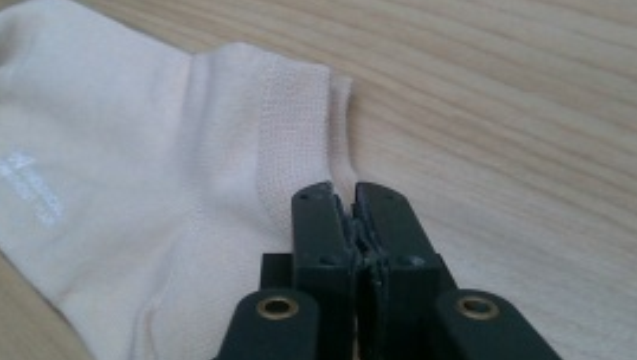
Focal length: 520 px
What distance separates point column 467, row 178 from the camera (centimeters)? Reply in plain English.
Point column 467, row 178 appears at a camera distance of 12.6 cm.
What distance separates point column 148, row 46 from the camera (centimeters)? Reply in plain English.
Point column 148, row 46 appears at a camera distance of 17.4 cm.
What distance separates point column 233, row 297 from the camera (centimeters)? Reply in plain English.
Point column 233, row 297 appears at a camera distance of 10.4 cm.
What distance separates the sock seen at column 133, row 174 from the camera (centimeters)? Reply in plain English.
The sock seen at column 133, row 174 appears at a camera distance of 14.8 cm.
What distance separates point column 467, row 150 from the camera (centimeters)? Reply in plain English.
Point column 467, row 150 appears at a camera distance of 13.0 cm.
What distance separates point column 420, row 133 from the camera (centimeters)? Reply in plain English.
Point column 420, row 133 appears at a camera distance of 13.6 cm.
